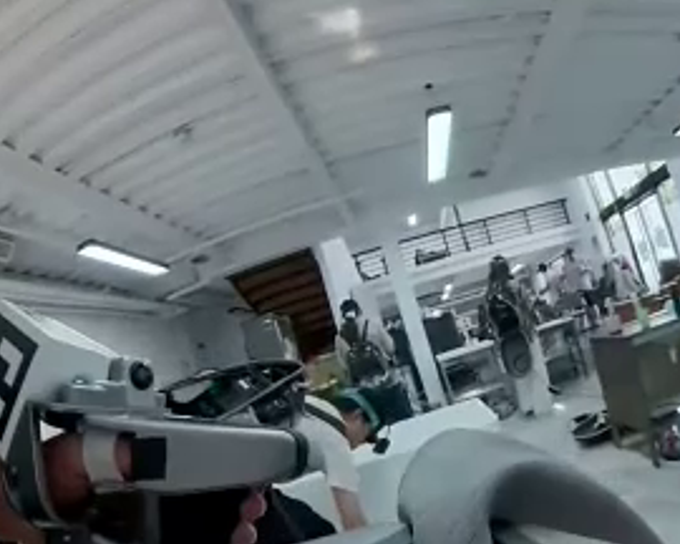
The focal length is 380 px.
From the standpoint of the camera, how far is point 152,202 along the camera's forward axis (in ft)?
10.932

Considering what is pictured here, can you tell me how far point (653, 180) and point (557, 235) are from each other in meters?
1.434

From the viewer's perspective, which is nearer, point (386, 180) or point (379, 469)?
point (379, 469)

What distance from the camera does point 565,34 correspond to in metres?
1.995

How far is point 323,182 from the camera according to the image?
3577 millimetres

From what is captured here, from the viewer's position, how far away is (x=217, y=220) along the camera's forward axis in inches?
156.76

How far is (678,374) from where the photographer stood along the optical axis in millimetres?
1481

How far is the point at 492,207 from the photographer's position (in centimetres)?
427.7

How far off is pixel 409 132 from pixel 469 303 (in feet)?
7.186

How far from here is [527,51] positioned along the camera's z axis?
2.344m

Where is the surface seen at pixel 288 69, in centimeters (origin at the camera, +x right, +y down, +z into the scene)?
(-35.7, -121.0, 230.0)

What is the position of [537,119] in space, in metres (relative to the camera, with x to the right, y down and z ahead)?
(1.767, -1.531, 3.218)

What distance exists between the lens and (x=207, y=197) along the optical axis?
3534 mm

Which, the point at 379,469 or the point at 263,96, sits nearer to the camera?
the point at 379,469

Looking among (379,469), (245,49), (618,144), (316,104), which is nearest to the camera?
(379,469)

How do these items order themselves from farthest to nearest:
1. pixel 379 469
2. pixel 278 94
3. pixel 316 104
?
pixel 316 104, pixel 278 94, pixel 379 469

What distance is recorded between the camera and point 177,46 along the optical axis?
1931 millimetres

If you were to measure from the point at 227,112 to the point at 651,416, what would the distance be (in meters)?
3.064

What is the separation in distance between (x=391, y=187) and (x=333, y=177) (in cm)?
74.0

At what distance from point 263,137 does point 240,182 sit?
2.081 ft

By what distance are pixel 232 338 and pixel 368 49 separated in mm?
4303

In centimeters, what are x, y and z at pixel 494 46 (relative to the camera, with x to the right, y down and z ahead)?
(93.4, -157.7, 230.4)

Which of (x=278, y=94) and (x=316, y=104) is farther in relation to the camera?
(x=316, y=104)
